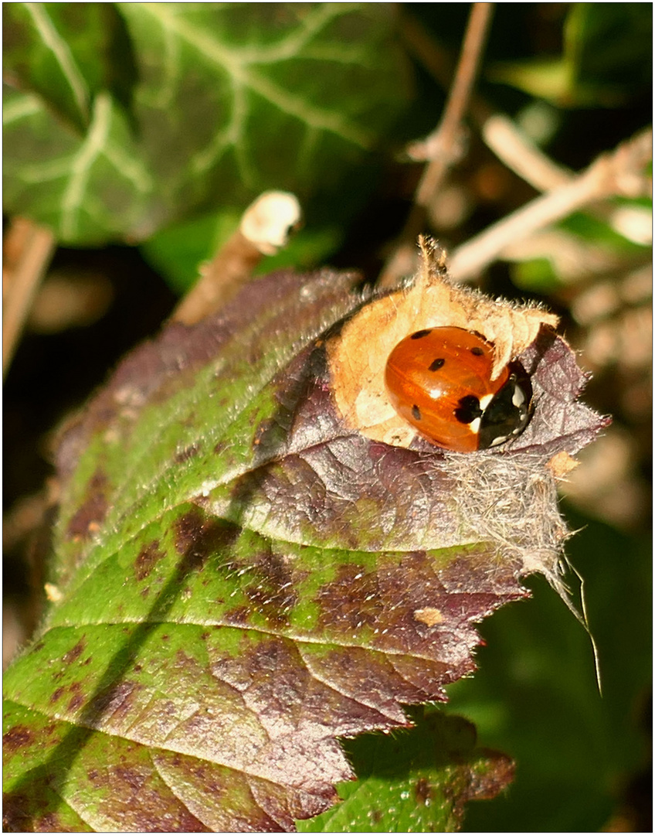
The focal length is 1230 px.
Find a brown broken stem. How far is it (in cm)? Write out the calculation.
Position in the image: (560, 202)
Edge pixels: (451, 268), (650, 149)
Size in the image = √((650 - 451)² + (268 - 149)²) = 232 px
Physical size ≈ 1.4 cm
Distance from the camera = focal length × physical size / size in the image = 1230 × 1.4 / 232 = 7.4 cm
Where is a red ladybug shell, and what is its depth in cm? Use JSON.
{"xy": [456, 389], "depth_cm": 5.5}
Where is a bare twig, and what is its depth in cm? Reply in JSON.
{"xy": [240, 254], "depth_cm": 7.1}
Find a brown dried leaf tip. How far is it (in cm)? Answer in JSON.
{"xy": [409, 319], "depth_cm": 5.5}
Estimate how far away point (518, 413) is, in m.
0.052
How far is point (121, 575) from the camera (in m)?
0.056
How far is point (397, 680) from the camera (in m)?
0.050
